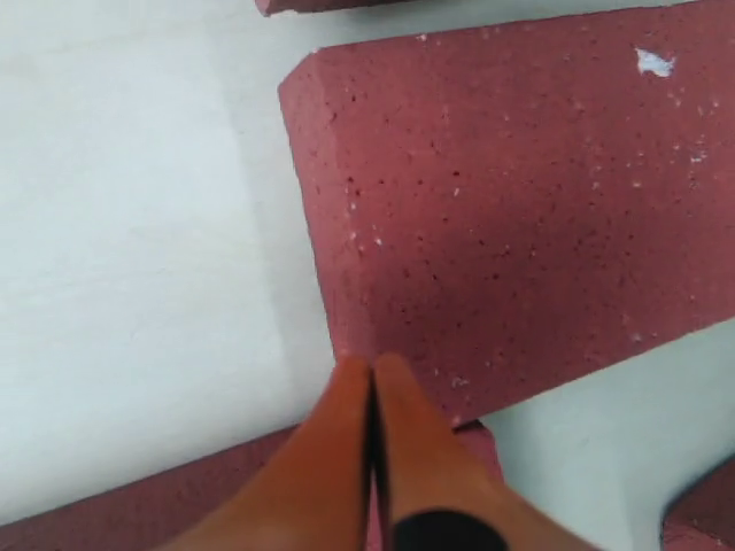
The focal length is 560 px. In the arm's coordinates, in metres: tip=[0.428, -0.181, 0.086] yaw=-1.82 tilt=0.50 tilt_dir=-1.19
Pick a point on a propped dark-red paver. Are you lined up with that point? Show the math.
Propped dark-red paver: pixel (519, 184)
Where the gripper would land: (269, 320)
Gap right in the image ~ 0.067 m
Gap up in the image ~ 0.048 m
Image right, in the arm's axes = (cos(yaw), sin(yaw)) = (cos(-1.82), sin(-1.82)) = (-0.247, -0.969)
Image up, in the arm's axes = (-sin(yaw), cos(yaw)) = (0.969, -0.247)
Move = gap right * image right + gap up * image up = 0.067 * (-0.247, -0.969) + 0.048 * (0.969, -0.247) = (0.030, -0.077) m
New position = tip + move = (0.428, -0.181) + (0.030, -0.077) = (0.458, -0.258) m
Length of the move = sqrt(0.030**2 + (-0.077)**2) = 0.083 m
Lined up (within 0.02 m)? 0.083 >= 0.02, so no
